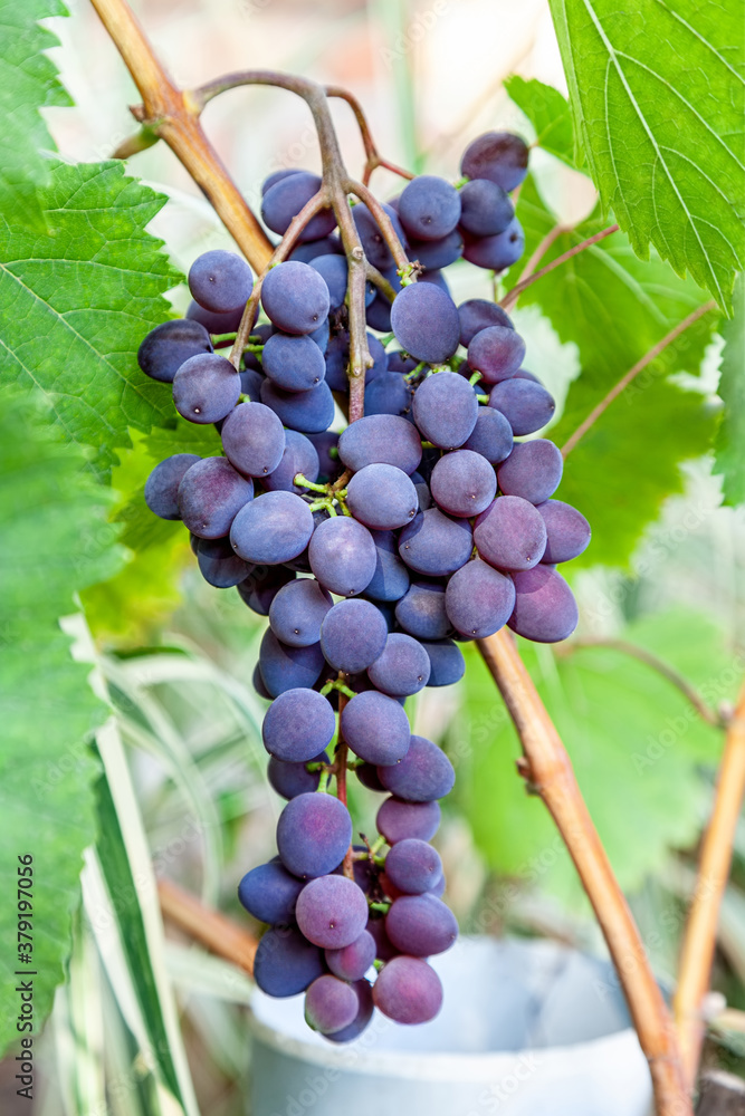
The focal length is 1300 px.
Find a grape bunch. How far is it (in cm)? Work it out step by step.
Location: (366, 555)
Edge pixels: (353, 1037), (413, 180)
Span in pixels = sqrt((413 - 353)**2 + (1037 - 180)**2) = 859 px
Actual span ~ 19.6 cm
Depth = focal length * actual span / span in pixels = 1300 * 19.6 / 859 = 29.7 cm
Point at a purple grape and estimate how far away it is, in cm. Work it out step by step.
Location: (314, 835)
Edge pixels: (307, 876), (321, 795)
Span in pixels = sqrt((321 - 307)**2 + (876 - 795)**2) = 82 px
Actual span ~ 1.8 cm
Depth = focal length * actual span / span in pixels = 1300 * 1.8 / 82 = 28.5 cm
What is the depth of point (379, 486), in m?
0.278
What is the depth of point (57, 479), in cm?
26.6
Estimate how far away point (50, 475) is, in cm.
26.6
